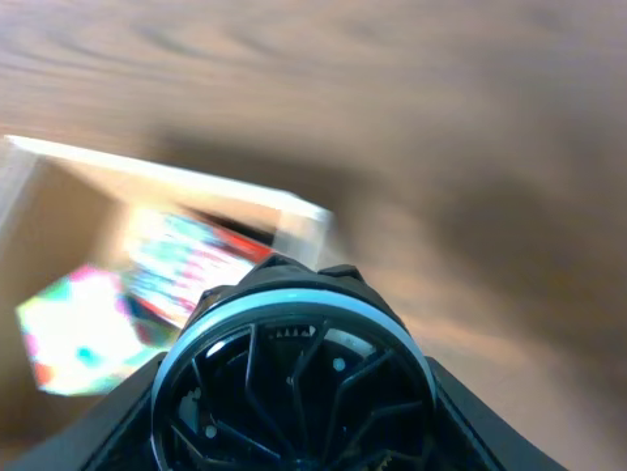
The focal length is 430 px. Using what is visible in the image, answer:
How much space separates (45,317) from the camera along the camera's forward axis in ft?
0.807

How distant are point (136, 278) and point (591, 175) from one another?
11.47 inches

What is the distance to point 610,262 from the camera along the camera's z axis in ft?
0.857

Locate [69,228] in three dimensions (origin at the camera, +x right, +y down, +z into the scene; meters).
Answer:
(-0.172, -0.005, 0.289)

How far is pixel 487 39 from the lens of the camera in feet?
1.049

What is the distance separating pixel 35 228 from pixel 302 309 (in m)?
0.260

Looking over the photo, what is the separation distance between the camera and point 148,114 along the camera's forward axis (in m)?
0.357

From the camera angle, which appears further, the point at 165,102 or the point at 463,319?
the point at 165,102

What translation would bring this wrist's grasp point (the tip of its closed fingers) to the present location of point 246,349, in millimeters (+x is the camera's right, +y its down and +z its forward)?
(-7, -15, -23)

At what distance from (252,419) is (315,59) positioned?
323mm

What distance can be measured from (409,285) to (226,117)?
7.71 inches

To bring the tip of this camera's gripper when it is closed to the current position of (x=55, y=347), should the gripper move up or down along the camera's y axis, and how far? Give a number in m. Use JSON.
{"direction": "down", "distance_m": 0.031}

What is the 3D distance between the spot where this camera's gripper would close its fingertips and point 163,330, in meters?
0.163

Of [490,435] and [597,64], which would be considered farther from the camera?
[597,64]

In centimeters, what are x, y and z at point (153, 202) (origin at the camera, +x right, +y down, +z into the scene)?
(-11.7, -2.4, 30.3)

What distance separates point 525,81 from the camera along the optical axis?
305mm

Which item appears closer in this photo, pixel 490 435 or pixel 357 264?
pixel 490 435

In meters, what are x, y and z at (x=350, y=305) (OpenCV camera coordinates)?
(0.006, 0.012, 0.072)

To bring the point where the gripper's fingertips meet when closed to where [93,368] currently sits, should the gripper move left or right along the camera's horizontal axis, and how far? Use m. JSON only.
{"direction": "left", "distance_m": 0.121}

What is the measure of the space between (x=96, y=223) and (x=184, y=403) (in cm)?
28.2

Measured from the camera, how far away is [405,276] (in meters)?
0.279

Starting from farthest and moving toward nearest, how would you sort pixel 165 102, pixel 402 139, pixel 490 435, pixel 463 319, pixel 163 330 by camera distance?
pixel 165 102, pixel 402 139, pixel 463 319, pixel 163 330, pixel 490 435

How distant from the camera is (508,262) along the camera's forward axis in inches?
10.67

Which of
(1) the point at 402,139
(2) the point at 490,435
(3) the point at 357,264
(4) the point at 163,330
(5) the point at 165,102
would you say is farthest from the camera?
(5) the point at 165,102

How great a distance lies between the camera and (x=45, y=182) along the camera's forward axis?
0.259 meters

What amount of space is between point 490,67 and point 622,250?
152 mm

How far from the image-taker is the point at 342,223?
29.8cm
